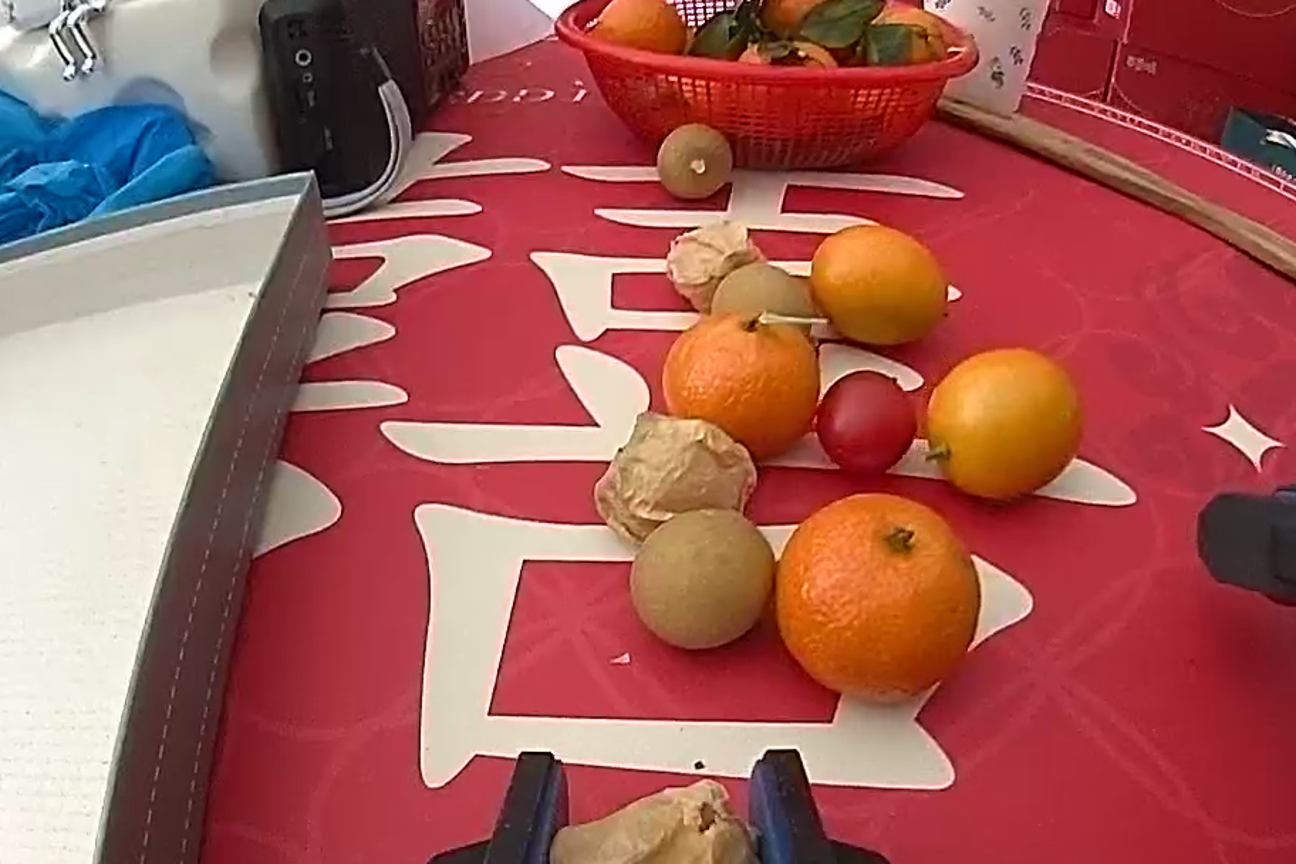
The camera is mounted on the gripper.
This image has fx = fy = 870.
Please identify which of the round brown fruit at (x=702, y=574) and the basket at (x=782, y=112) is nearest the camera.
The round brown fruit
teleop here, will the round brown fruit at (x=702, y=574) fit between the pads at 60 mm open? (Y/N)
Y
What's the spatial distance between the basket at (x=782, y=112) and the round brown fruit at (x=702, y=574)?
About 7.8 in
